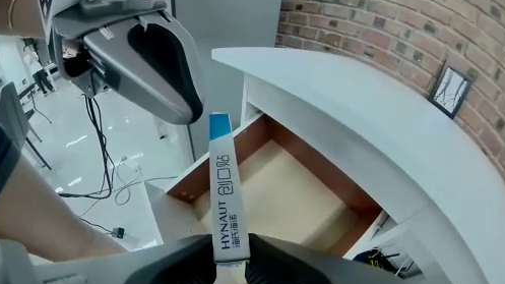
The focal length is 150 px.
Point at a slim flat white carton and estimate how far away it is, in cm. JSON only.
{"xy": [226, 202], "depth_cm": 10.9}
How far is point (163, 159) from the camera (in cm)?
104.4
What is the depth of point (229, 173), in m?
0.118
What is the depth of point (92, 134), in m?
0.997
